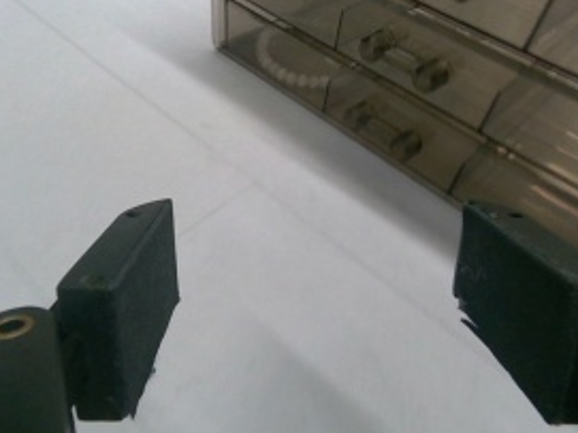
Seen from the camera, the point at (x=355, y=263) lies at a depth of 17.8 centimetres.
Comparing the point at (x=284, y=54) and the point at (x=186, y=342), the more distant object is the point at (x=284, y=54).
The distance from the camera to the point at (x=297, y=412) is 14.2 centimetres.
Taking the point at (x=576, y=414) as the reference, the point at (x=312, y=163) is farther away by 13.5 centimetres.
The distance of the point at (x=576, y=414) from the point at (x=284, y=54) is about 19.4 centimetres.
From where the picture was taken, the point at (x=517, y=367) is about 8.4 centimetres away.
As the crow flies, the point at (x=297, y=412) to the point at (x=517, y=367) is 7.7 centimetres.
